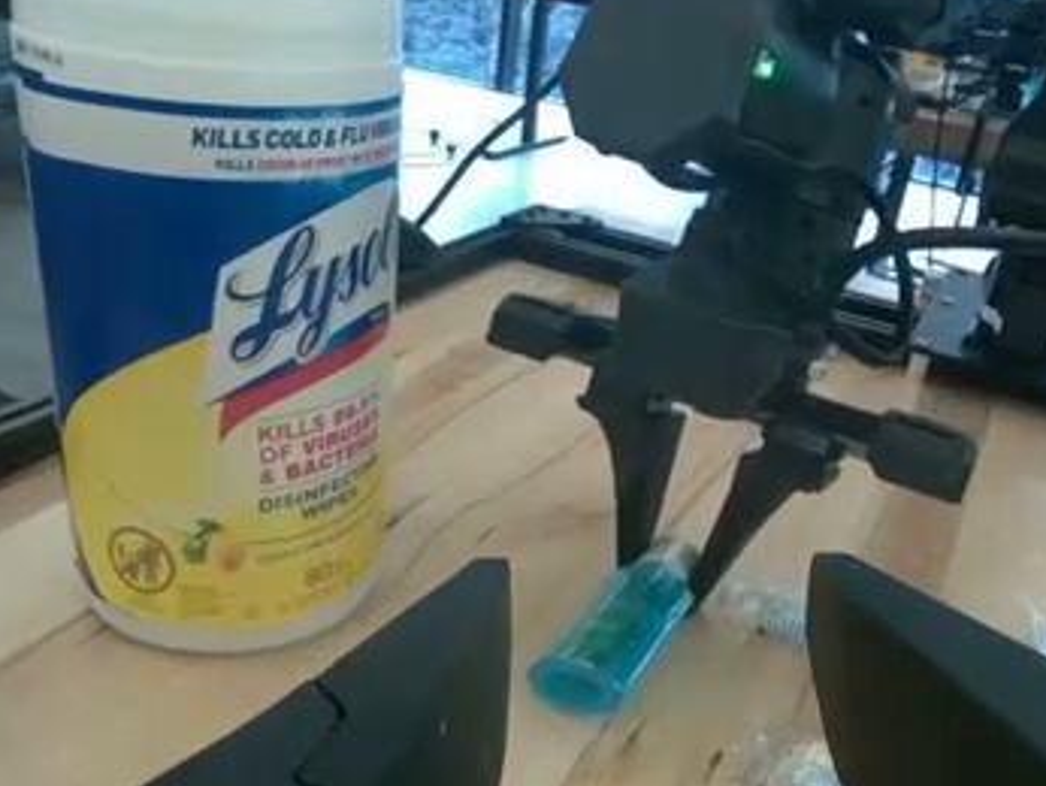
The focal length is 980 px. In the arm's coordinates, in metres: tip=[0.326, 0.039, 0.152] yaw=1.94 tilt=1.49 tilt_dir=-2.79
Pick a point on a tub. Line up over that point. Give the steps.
Tub: at (222, 324)
Going straight down, the gripper lands: below the picture
Offset right in the picture: about -0.105 m
Offset up in the picture: about 0.166 m
Picture right, in the arm's axes = (cos(yaw), sin(yaw)) = (cos(1.94), sin(1.94)) = (-0.361, 0.933)
Picture up, in the arm's axes = (-sin(yaw), cos(yaw)) = (-0.933, -0.361)
Move = offset right * picture right + offset up * picture up = -0.105 * (-0.361, 0.933) + 0.166 * (-0.933, -0.361) = (-0.117, -0.158) m
Goal = tip + move = (0.326, 0.039) + (-0.117, -0.158) = (0.209, -0.119) m
Length of the move = sqrt((-0.117)^2 + (-0.158)^2) = 0.197 m
Lined up already (within 0.02 m)? 0.197 >= 0.02, so no
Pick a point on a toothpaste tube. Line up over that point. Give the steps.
Toothpaste tube: at (615, 630)
Going straight down, the gripper lands: below the picture
Offset right in the picture: about 0.021 m
Offset up in the picture: about 0.184 m
Picture right, in the arm's axes = (cos(yaw), sin(yaw)) = (cos(1.94), sin(1.94)) = (-0.361, 0.933)
Picture up, in the arm's axes = (-sin(yaw), cos(yaw)) = (-0.933, -0.361)
Move = offset right * picture right + offset up * picture up = 0.021 * (-0.361, 0.933) + 0.184 * (-0.933, -0.361) = (-0.179, -0.047) m
Goal = tip + move = (0.326, 0.039) + (-0.179, -0.047) = (0.147, -0.008) m
Length of the move = sqrt((-0.179)^2 + (-0.047)^2) = 0.185 m
Lined up already (within 0.02 m)? 0.185 >= 0.02, so no
